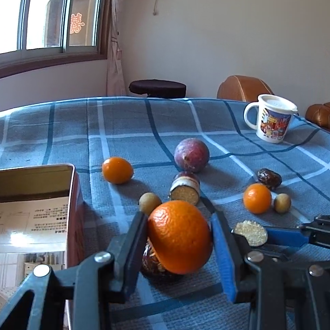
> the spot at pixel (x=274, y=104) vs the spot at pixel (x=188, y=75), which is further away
The spot at pixel (x=188, y=75)
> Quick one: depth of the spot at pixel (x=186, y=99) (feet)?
Approx. 1.6 ft
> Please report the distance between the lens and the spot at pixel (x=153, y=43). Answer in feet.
Approx. 7.4 ft
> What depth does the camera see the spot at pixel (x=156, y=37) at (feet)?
Approx. 7.3 ft
